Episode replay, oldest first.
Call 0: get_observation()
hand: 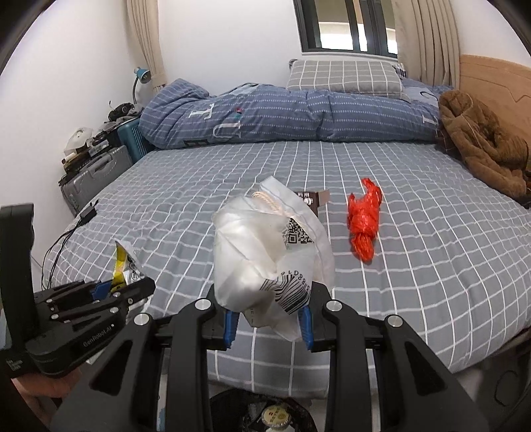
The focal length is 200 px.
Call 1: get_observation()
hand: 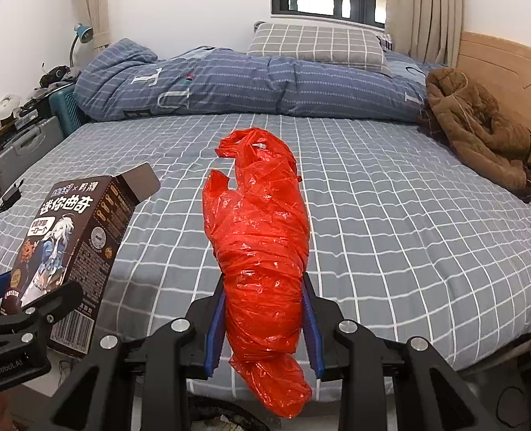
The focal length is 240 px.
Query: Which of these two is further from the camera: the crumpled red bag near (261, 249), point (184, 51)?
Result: point (184, 51)
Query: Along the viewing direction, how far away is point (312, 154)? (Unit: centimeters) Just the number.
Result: 57
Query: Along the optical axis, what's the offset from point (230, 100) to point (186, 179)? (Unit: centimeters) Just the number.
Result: -34
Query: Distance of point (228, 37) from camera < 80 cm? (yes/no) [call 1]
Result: no
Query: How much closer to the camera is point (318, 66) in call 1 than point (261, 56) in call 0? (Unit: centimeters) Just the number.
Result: 23
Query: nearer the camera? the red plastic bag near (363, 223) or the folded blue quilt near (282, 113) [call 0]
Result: red plastic bag
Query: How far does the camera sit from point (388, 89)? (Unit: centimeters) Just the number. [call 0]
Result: 69
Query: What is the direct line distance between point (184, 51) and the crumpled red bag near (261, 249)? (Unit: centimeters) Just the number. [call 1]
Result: 142
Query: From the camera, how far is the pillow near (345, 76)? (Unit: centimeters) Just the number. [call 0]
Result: 80
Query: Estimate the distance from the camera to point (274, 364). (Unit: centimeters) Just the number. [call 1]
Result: 10
